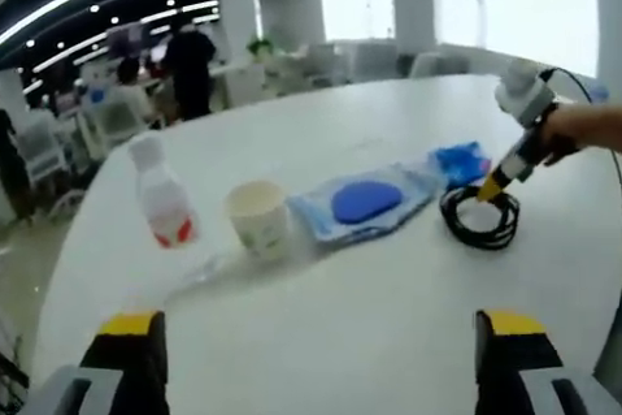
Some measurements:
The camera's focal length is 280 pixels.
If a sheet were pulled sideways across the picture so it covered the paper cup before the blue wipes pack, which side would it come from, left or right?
left
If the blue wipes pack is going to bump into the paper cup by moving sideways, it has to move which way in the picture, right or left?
left
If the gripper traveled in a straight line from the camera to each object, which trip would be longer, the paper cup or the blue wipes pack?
the blue wipes pack
